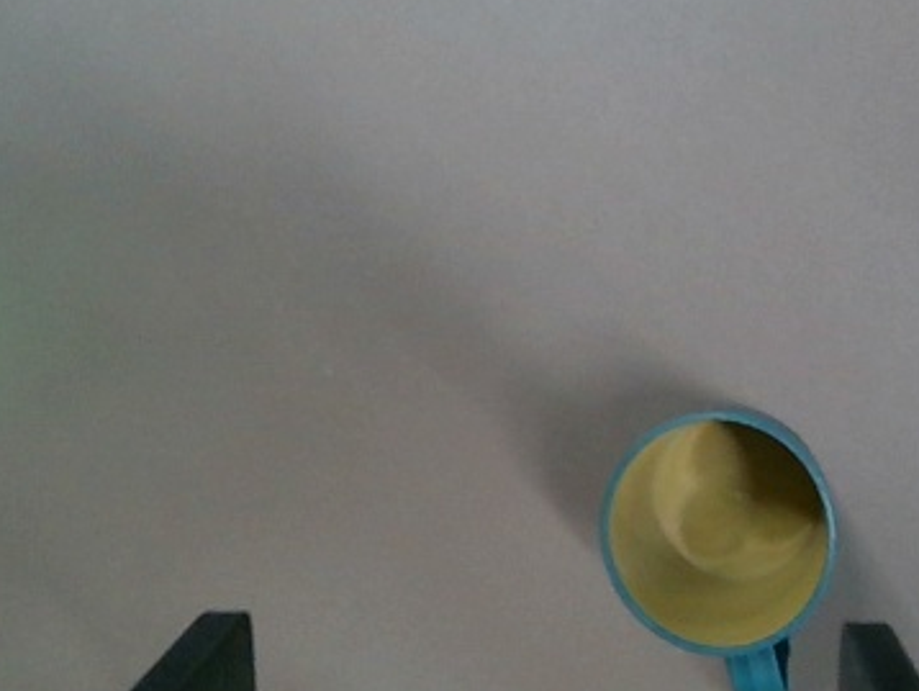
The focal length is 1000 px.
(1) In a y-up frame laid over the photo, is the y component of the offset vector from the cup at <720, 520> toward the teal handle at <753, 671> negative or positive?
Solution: negative
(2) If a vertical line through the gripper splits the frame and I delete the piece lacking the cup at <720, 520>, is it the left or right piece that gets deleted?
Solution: left
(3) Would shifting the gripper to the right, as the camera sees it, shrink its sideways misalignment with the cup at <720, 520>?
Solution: yes
